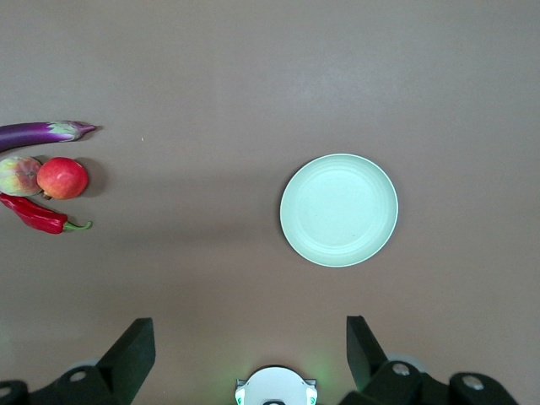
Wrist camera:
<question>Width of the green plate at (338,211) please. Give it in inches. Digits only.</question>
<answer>8.9</answer>
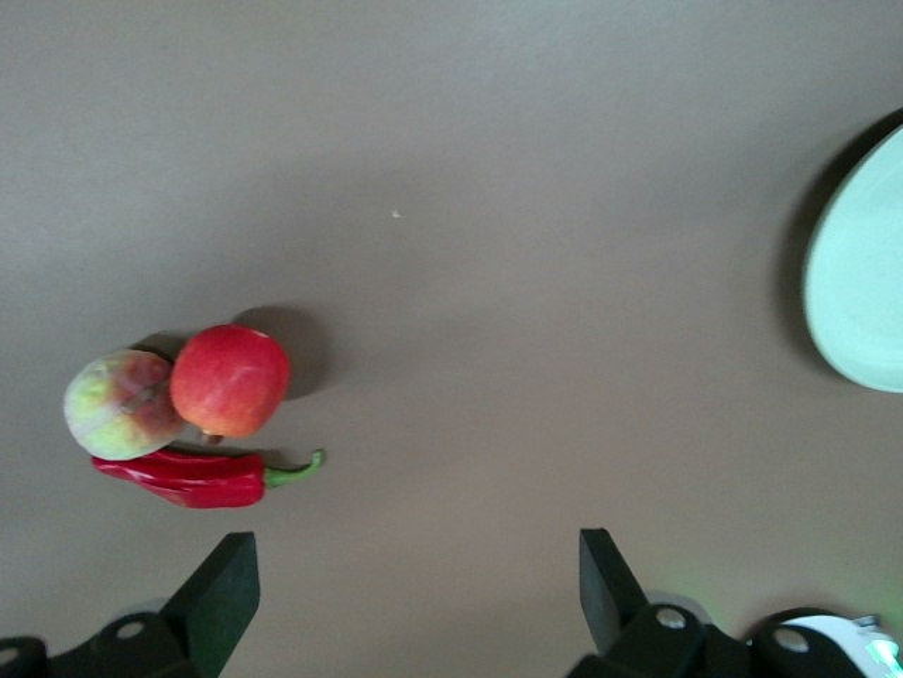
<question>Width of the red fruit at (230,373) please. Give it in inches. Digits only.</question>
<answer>2.9</answer>
